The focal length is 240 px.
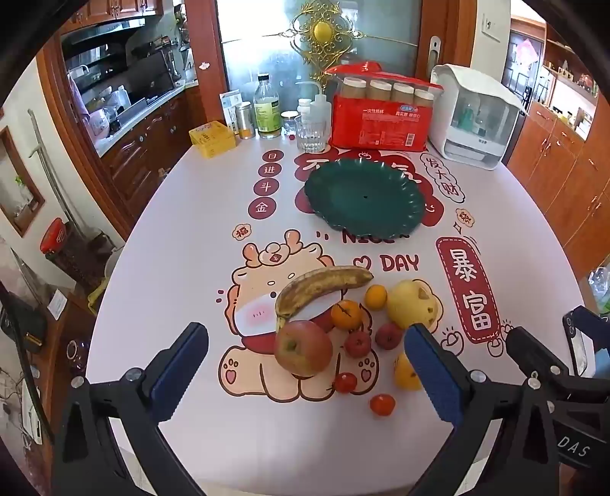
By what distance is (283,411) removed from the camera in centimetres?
24.3

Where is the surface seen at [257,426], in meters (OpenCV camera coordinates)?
(-0.057, 0.206, 0.231)

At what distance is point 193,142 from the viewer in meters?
0.618

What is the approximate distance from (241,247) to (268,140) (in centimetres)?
39.8

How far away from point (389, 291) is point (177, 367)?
1.027 feet

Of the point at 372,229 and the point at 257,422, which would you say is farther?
the point at 372,229

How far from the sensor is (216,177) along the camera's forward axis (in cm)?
52.0

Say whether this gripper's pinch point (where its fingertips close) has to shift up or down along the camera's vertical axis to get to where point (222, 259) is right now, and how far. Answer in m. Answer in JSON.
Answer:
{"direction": "up", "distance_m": 0.034}

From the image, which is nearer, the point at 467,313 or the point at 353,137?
the point at 467,313

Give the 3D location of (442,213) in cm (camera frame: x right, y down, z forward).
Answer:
(29.6, -9.7, 43.1)

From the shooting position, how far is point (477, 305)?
1.011ft

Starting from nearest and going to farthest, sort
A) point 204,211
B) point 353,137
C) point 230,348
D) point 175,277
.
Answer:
point 230,348 → point 175,277 → point 204,211 → point 353,137

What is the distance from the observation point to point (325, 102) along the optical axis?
544 mm

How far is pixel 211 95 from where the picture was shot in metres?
0.576

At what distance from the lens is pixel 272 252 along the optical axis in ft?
1.252

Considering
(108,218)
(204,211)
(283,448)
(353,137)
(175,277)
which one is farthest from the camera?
(108,218)

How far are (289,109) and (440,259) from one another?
0.618m

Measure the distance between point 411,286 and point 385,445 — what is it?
0.685 feet

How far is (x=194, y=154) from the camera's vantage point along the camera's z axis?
60.6 centimetres

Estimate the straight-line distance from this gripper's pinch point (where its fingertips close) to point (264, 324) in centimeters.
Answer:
19.6

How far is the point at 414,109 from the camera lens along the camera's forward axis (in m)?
0.462

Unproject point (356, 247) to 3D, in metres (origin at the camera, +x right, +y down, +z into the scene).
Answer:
(0.087, -0.018, 0.383)

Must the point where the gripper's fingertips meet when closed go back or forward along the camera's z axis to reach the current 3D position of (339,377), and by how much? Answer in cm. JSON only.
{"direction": "forward", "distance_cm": 11.8}

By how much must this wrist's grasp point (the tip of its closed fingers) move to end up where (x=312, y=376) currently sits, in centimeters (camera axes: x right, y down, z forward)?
(1.1, 11.3, 13.7)

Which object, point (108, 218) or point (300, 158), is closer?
point (300, 158)

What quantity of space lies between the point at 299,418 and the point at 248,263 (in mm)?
244
